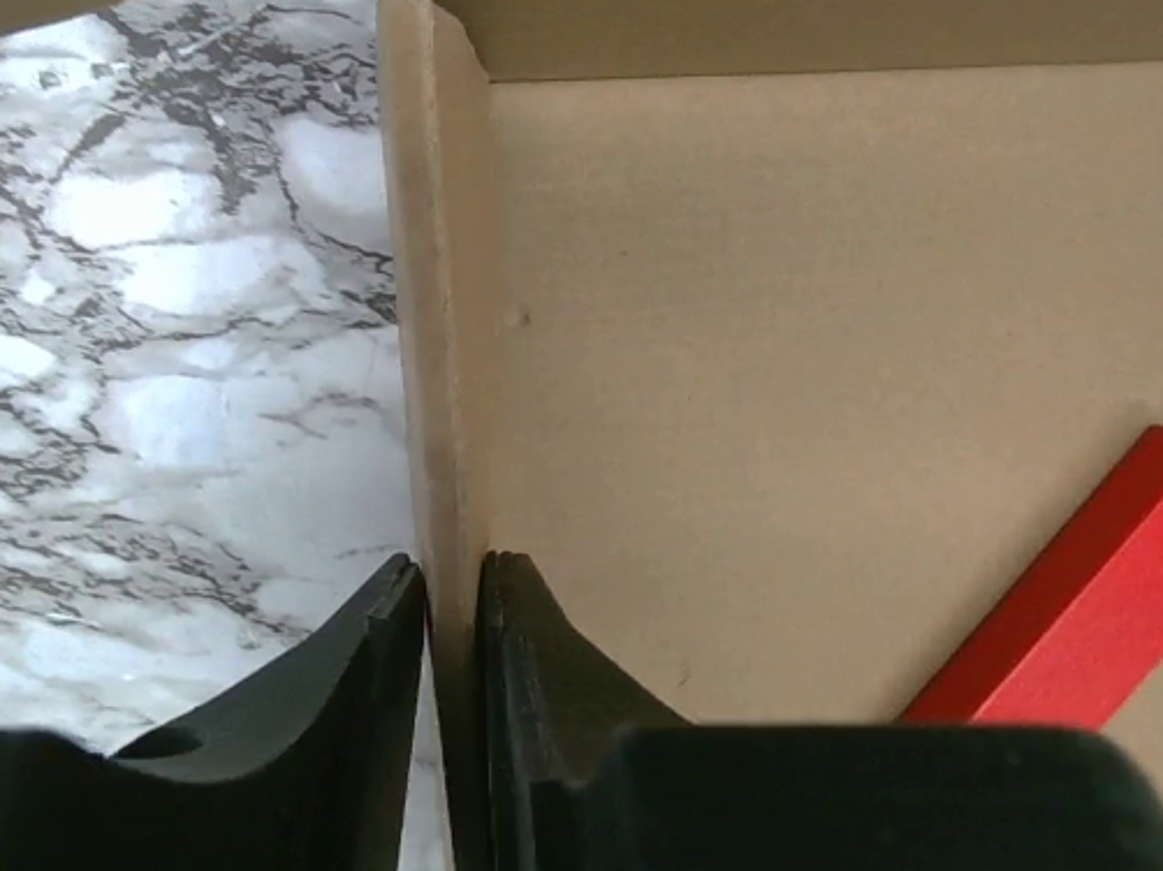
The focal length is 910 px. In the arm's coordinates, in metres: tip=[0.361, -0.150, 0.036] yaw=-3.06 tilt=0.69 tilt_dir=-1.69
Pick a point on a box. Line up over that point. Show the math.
Box: at (809, 214)
Spot straight below the gripper: (453, 572)
Gap right in the image ≈ 0.067 m
Gap up in the image ≈ 0.058 m
Image right, in the arm's axes = (cos(yaw), sin(yaw)) = (cos(-3.06), sin(-3.06)) = (-0.997, -0.082)
Image up, in the arm's axes = (-sin(yaw), cos(yaw)) = (0.082, -0.997)
Move = gap right · image right + gap up · image up = 0.067 · (-0.997, -0.082) + 0.058 · (0.082, -0.997) = (-0.062, -0.063) m
Goal = tip + move = (0.361, -0.150) + (-0.062, -0.063) = (0.299, -0.213) m
Length of the move = √((-0.062)² + (-0.063)²) = 0.088 m
Already lined up (within 0.02 m)? 0.088 ≥ 0.02, so no
